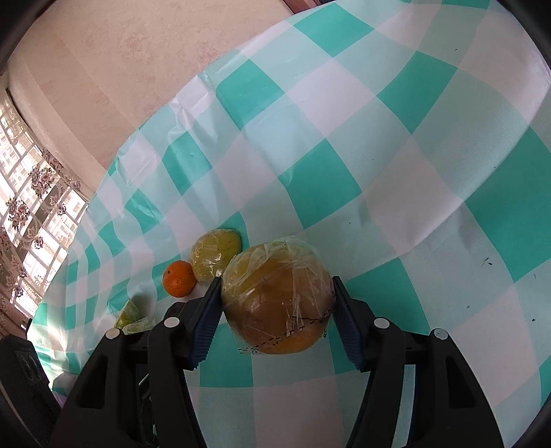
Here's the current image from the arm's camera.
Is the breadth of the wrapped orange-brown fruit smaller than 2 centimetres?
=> no
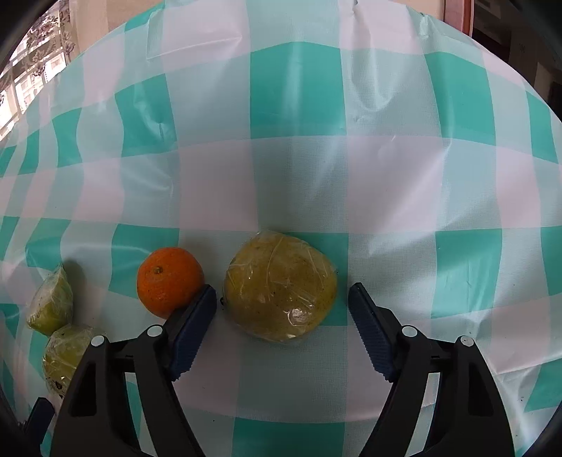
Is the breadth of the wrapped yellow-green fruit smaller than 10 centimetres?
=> yes
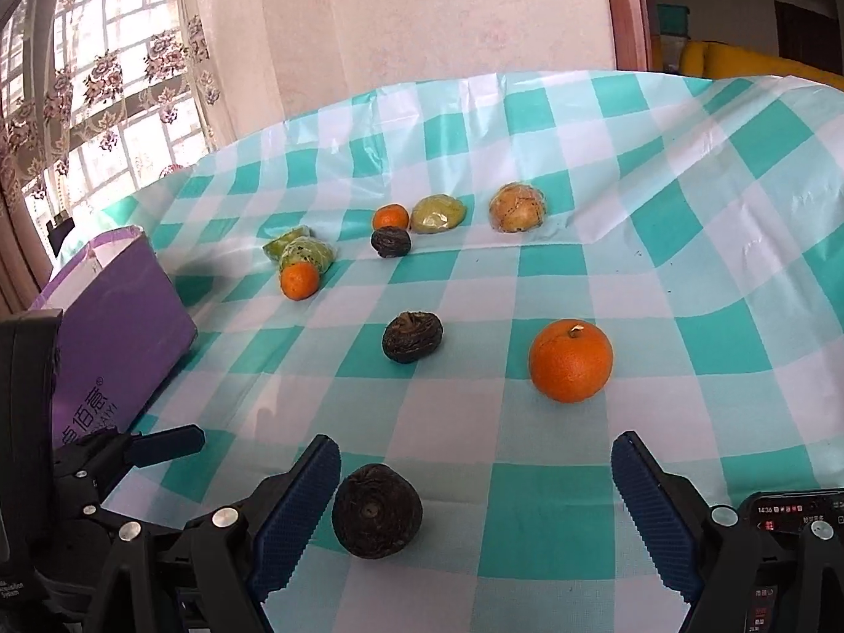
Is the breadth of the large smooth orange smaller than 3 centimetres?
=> no
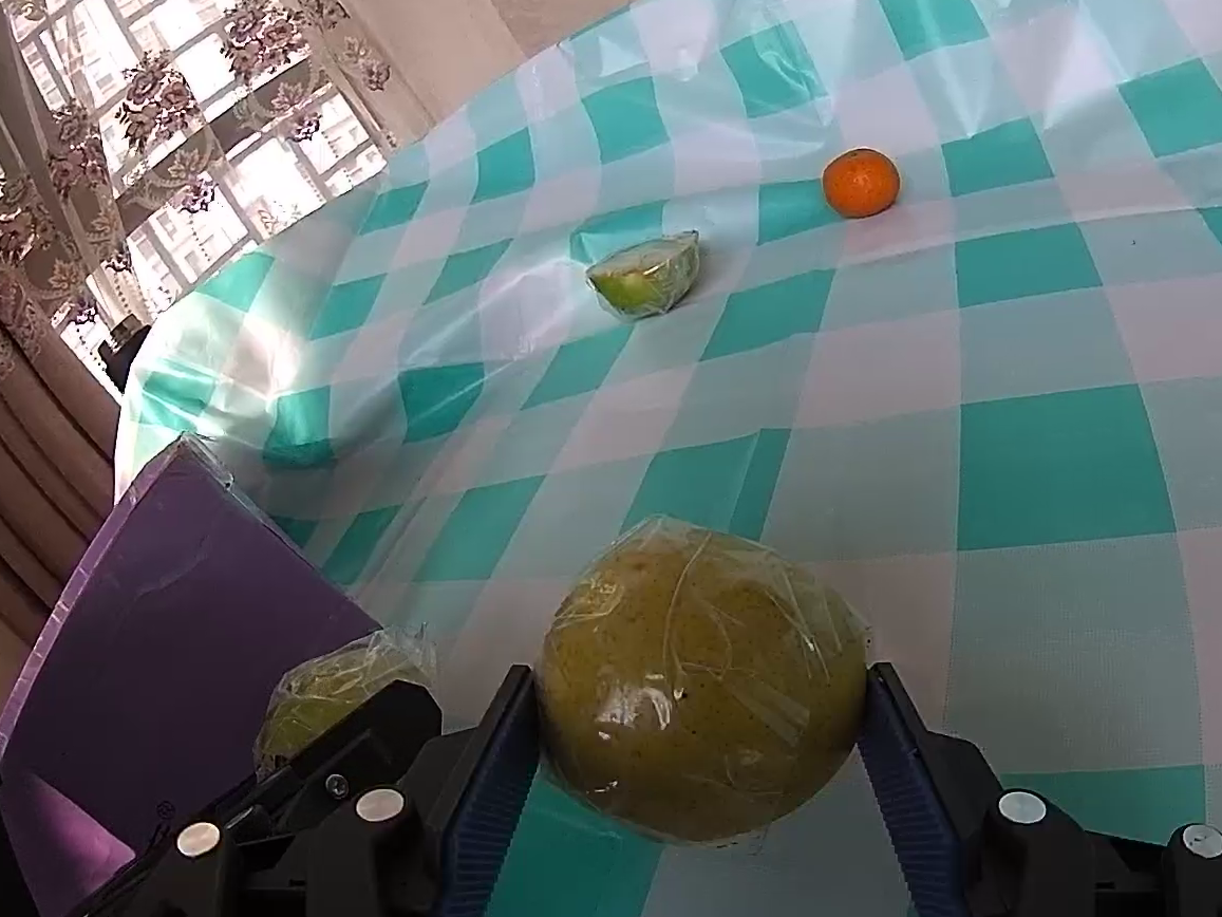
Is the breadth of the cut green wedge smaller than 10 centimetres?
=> yes
